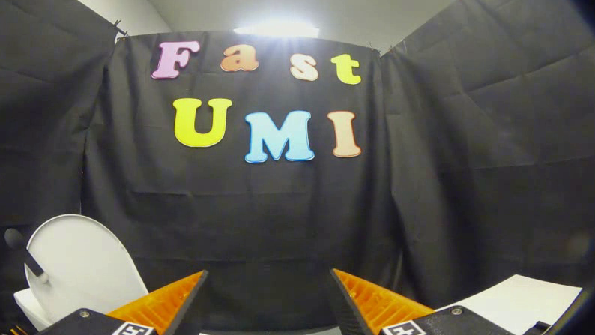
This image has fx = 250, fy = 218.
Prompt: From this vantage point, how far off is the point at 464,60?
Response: 864 millimetres

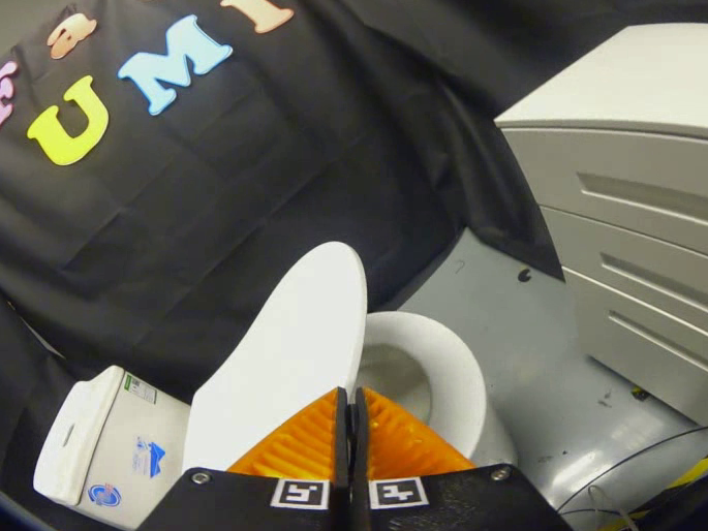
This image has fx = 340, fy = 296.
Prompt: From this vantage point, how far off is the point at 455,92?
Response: 879 millimetres

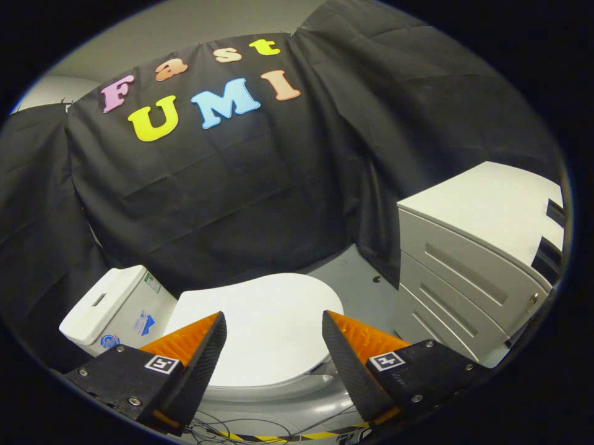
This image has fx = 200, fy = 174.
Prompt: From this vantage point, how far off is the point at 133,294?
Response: 358 millimetres

